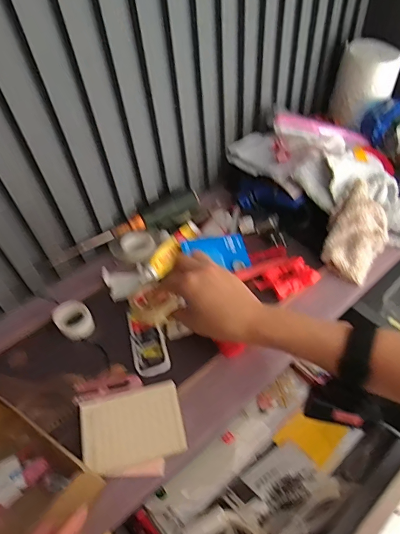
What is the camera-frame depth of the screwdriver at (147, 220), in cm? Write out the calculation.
Edge pixels: (55, 266), (197, 195)
Physical size across the view: about 21.5 cm
Size in pixels = sqrt((197 - 55)^2 + (266 - 195)^2) = 159 px
Focal length: about 390 px
Depth = focal length * physical size / size in pixels = 390 * 21.5 / 159 = 52.7 cm
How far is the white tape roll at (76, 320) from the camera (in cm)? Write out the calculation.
Edge pixels: (61, 303), (87, 338)
Physical size across the view: about 5.1 cm
Size in pixels = sqrt((87 - 61)^2 + (338 - 303)^2) = 44 px
Depth = focal length * physical size / size in pixels = 390 * 5.1 / 44 = 45.2 cm
